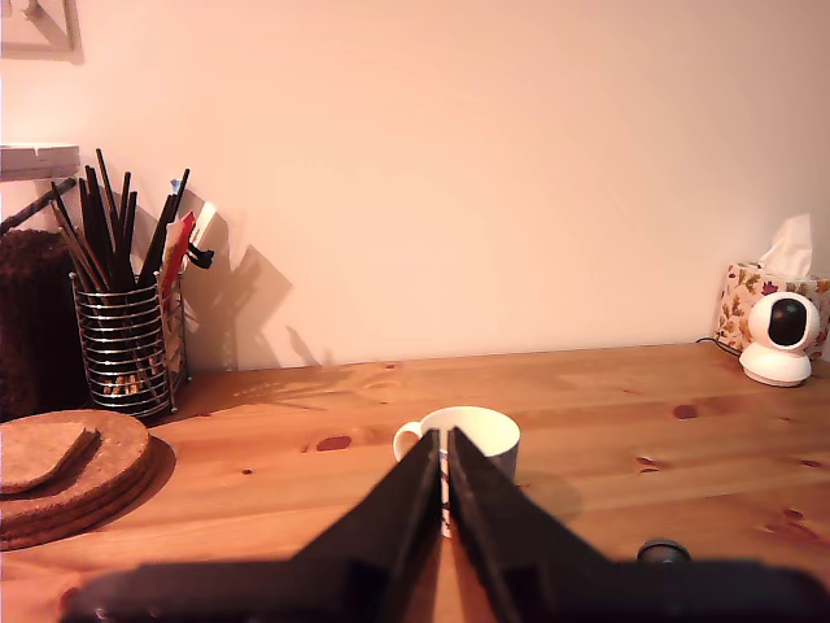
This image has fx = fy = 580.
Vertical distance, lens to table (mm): 298
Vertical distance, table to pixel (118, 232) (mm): 200
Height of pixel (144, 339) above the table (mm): 92
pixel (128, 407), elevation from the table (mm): 20
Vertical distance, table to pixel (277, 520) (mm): 0
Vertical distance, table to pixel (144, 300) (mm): 133
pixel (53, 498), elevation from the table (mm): 33
